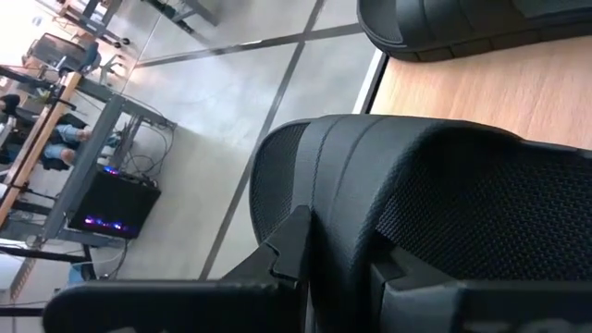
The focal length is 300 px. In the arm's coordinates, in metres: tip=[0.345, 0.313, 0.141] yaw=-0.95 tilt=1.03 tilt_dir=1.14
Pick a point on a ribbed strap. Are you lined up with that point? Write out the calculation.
Ribbed strap: at (348, 185)
Going straight down, the gripper lands at: (458, 277)
Error right in the image ≈ 0.023 m (measured in the arm's xy plane; from this camera angle, the point appears left of the landing spot)
Error up in the image ≈ 0.000 m
Image right, in the arm's axes = (cos(yaw), sin(yaw)) = (cos(-0.95), sin(-0.95)) = (0.582, -0.813)
Image up, in the arm's axes = (-sin(yaw), cos(yaw)) = (0.813, 0.582)
Move = error right · image right + error up · image up = 0.023 · (0.582, -0.813) + 0.000 · (0.813, 0.582) = (0.013, -0.019) m
New position = tip + move = (0.345, 0.313) + (0.013, -0.019) = (0.358, 0.294) m
Distance to move = √(0.013² + (-0.019)²) = 0.023 m
Lined up (within 0.02 m)? 0.023 ≥ 0.02, so no
